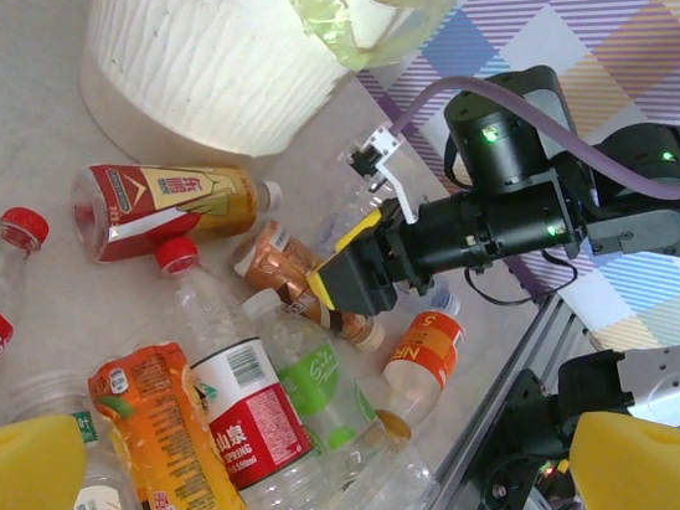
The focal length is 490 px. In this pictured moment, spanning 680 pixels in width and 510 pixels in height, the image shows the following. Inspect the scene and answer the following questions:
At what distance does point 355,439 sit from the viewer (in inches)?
14.65

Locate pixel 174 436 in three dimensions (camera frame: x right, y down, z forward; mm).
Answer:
(-101, 110, 291)

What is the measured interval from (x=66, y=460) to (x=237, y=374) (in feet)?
0.836

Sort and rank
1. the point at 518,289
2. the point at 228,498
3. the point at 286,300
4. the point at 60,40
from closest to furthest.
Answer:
the point at 228,498 → the point at 286,300 → the point at 60,40 → the point at 518,289

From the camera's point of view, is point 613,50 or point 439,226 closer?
point 439,226

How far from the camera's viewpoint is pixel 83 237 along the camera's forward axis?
36.5 centimetres

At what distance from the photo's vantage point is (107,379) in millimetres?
295

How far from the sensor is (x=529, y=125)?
0.300 meters

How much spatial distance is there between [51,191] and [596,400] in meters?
0.513

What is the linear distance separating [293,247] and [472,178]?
0.164 metres

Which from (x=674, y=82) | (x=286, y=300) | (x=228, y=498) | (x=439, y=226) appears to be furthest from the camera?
(x=674, y=82)

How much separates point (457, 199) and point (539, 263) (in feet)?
1.664

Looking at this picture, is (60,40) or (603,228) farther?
(60,40)

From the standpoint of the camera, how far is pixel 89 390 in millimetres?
304

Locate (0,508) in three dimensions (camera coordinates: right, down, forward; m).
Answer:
(-0.050, 0.037, 0.069)

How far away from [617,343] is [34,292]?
0.805 m

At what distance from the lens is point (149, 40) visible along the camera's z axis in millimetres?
352

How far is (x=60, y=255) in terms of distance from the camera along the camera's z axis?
0.365 m

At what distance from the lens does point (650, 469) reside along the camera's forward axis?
7.4cm

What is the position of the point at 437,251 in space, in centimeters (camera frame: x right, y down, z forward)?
(7.2, -0.3, 36.7)

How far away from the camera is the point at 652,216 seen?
0.952ft

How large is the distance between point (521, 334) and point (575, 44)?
40.4 centimetres
